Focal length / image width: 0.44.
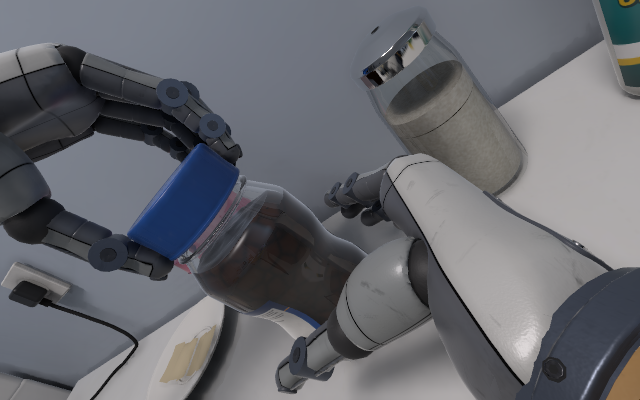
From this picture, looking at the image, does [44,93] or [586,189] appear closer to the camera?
[44,93]

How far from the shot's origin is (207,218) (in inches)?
5.78

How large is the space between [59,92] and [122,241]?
75 mm

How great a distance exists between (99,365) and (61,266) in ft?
1.360

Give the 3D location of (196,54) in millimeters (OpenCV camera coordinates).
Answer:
(-109, -128, 261)

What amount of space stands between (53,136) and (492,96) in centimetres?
33.5

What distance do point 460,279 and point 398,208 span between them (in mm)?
44

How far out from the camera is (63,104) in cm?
14.8

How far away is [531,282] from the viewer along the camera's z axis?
0.065 m

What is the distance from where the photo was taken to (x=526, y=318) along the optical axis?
0.062 metres

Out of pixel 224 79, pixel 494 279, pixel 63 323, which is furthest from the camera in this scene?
pixel 63 323

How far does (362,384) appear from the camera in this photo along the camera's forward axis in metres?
0.195

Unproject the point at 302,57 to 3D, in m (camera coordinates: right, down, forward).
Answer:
(-0.015, -0.124, 0.259)

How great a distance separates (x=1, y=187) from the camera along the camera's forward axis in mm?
124

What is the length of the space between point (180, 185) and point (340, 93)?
186 millimetres

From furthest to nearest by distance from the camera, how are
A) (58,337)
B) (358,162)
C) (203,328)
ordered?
(58,337)
(203,328)
(358,162)

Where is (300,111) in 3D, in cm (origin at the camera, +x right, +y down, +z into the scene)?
(-1.9, -8.7, 29.0)

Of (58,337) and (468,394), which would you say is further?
(58,337)

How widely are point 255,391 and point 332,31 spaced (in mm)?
318

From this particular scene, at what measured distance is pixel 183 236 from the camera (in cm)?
14.6

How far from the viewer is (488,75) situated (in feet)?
0.857

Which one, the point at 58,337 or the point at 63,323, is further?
the point at 58,337

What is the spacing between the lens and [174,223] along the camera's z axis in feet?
0.465
